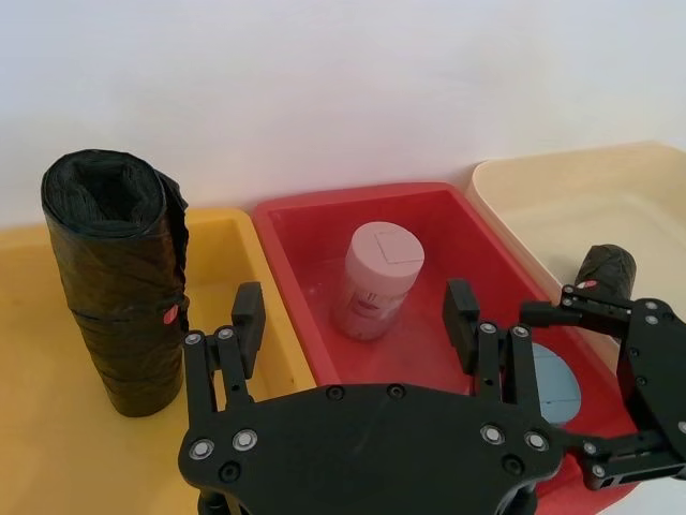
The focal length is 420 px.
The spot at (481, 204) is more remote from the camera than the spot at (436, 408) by 25.9 cm.
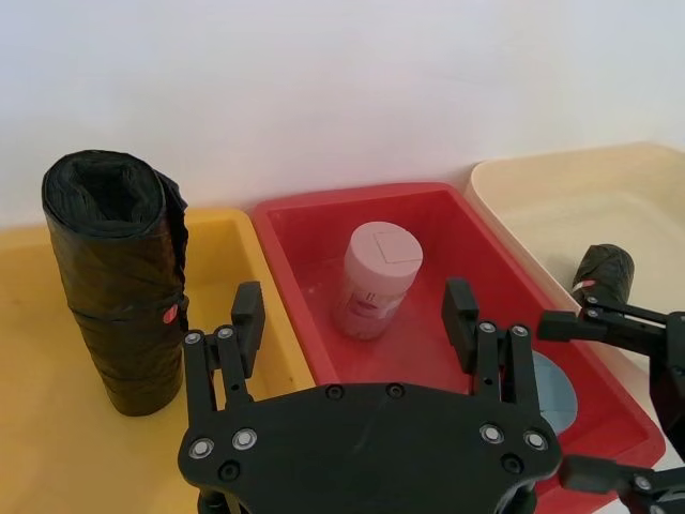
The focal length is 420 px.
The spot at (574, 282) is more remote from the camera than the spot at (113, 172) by 26.6 cm.
